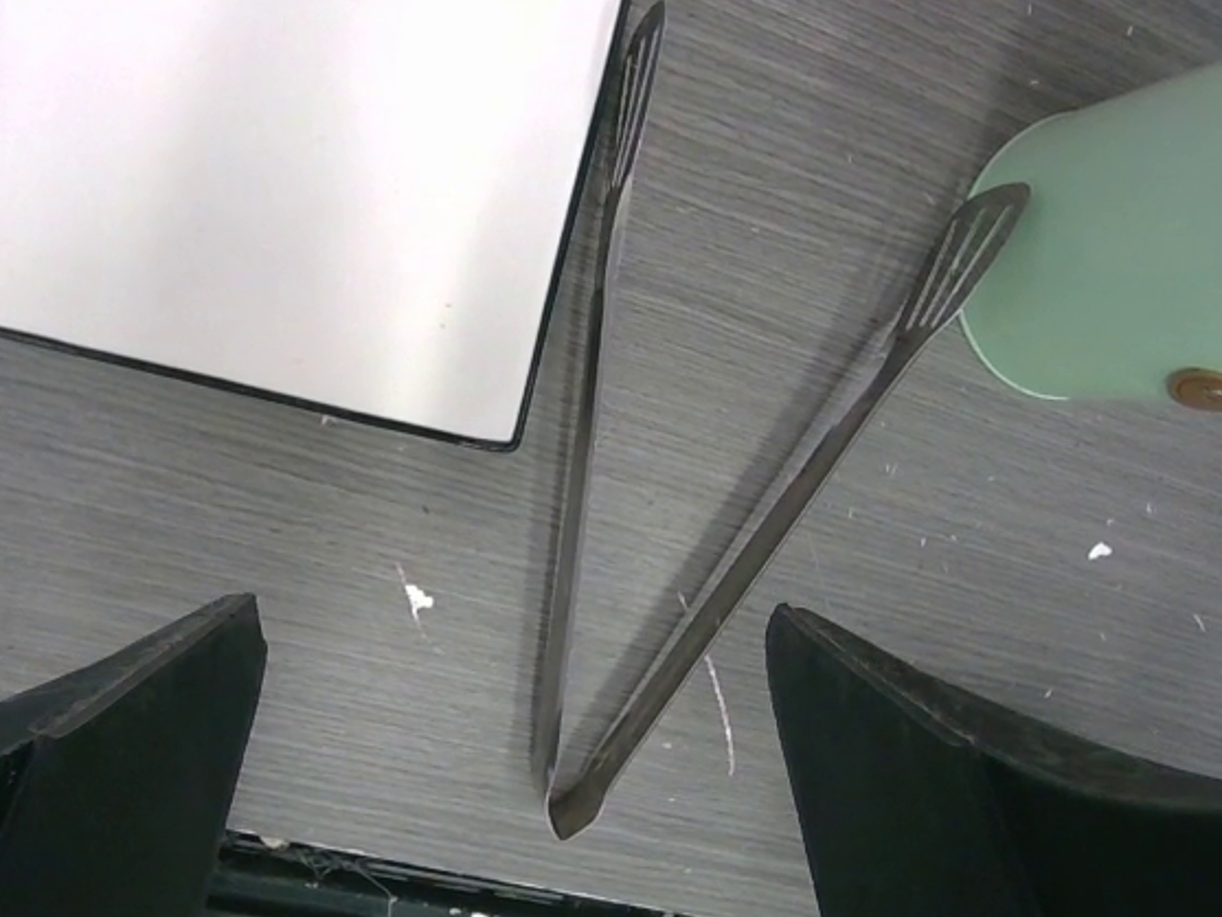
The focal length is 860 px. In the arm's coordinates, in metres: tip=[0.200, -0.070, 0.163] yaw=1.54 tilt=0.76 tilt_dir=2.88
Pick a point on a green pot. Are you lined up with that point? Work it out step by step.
Green pot: at (1102, 299)
Spot straight below the gripper: (421, 505)
Offset right in the image ≈ 0.199 m
Offset up in the image ≈ 0.071 m
Image right, in the arm's axes = (cos(yaw), sin(yaw)) = (cos(1.54), sin(1.54)) = (0.031, 1.000)
Image up, in the arm's axes = (-sin(yaw), cos(yaw)) = (-1.000, 0.031)
Move = offset right × image right + offset up × image up = 0.199 × (0.031, 1.000) + 0.071 × (-1.000, 0.031) = (-0.065, 0.201) m
New position = tip + move = (0.200, -0.070) + (-0.065, 0.201) = (0.135, 0.131) m
Length of the move = √((-0.065)² + 0.201²) = 0.211 m
Lined up (within 0.02 m)? 0.211 ≥ 0.02, so no
